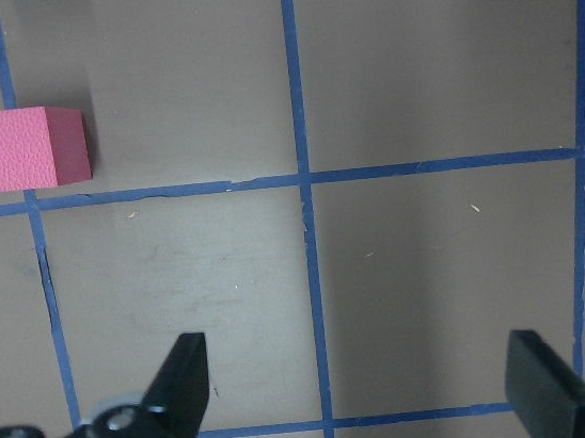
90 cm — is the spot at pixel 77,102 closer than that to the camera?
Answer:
yes
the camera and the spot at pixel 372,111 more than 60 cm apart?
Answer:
no
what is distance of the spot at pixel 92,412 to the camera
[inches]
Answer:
Its depth is about 19.2 in.
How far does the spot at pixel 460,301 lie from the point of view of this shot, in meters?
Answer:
0.449 m.
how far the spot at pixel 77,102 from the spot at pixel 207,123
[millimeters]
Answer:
Roughly 110 mm.
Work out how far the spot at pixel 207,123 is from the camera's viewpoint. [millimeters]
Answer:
About 428 mm from the camera.
